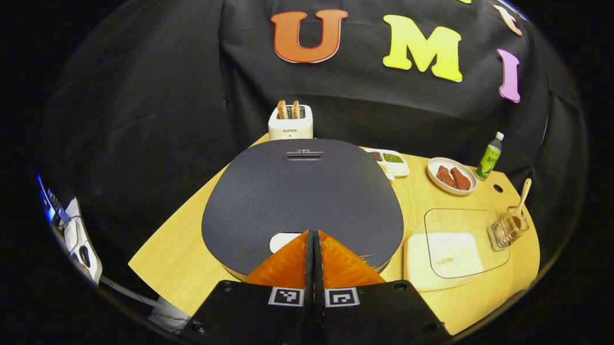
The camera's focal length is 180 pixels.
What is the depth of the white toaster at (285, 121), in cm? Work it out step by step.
True size ≈ 12.4 cm
Edges: (267, 123), (313, 120)
Size in pixels = √((313 - 267)² + (123 - 120)²) = 46 px
Distance = focal length · true size / size in pixels = 180 · 12.4 / 46 = 48.5 cm
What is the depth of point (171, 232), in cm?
28.2
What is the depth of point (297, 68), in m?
0.626
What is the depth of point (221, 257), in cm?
13.3
